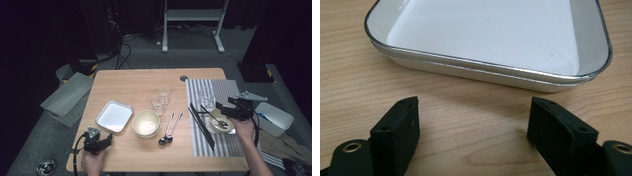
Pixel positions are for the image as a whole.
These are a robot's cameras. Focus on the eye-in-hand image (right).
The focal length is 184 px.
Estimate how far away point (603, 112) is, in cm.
12.3
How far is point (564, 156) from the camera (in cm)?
7.0
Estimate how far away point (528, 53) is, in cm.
13.9
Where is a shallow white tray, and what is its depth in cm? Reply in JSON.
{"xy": [496, 36], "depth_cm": 14.8}
